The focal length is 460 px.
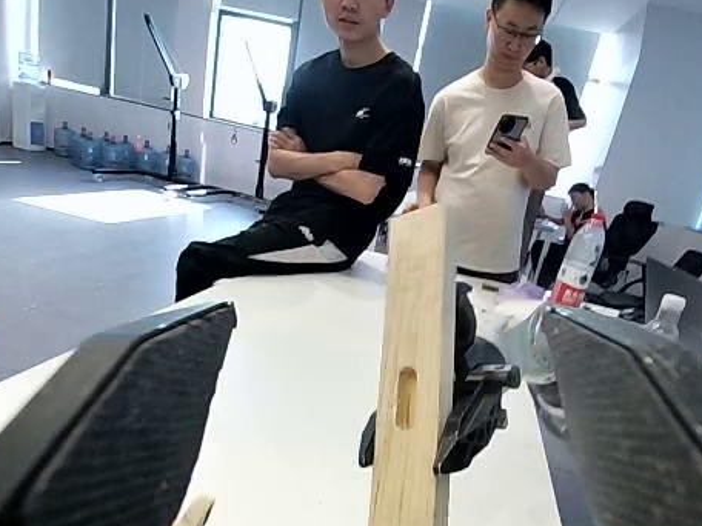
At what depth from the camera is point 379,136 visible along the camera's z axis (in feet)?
4.19

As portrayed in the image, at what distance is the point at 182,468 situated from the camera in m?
0.08

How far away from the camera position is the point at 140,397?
6.9cm

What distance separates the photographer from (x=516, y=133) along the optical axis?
1.32 metres

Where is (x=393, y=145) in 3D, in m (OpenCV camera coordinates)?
(0.117, -0.317, 1.278)

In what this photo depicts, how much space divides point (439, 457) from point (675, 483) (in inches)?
6.60

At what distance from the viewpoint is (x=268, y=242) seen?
47.09 inches

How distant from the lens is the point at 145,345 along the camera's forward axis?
2.82 inches

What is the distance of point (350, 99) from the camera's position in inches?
51.25

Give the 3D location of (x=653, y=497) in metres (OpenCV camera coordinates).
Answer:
(0.040, 0.031, 0.056)

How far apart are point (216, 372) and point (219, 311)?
1.3cm

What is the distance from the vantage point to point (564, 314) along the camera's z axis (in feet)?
0.28

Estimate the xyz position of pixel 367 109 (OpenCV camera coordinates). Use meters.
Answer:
(0.047, -0.407, 1.277)

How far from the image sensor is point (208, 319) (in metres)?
0.09
